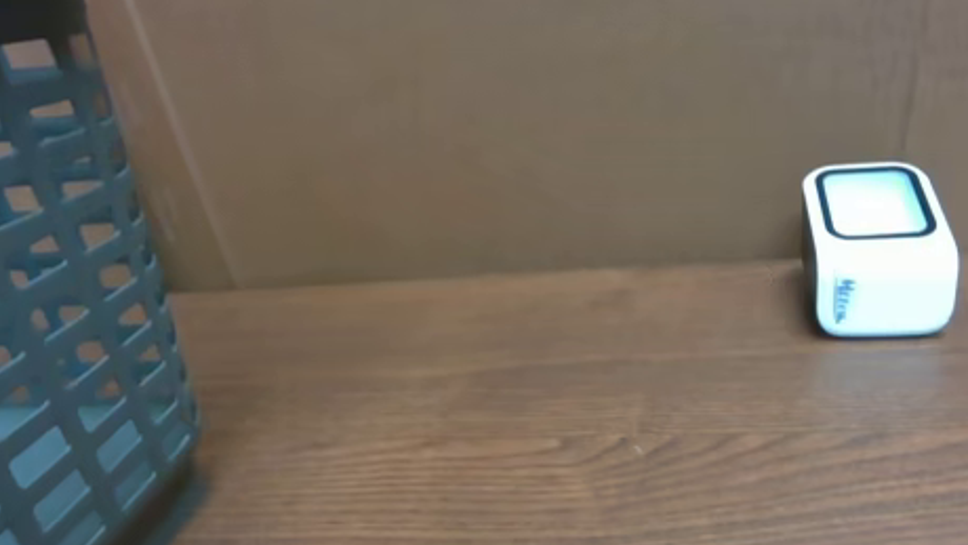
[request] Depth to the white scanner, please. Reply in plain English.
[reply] Measured from the camera, the white scanner is 44.6 centimetres away.
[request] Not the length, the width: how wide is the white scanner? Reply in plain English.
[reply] The span of the white scanner from edge to edge is 9.4 centimetres.
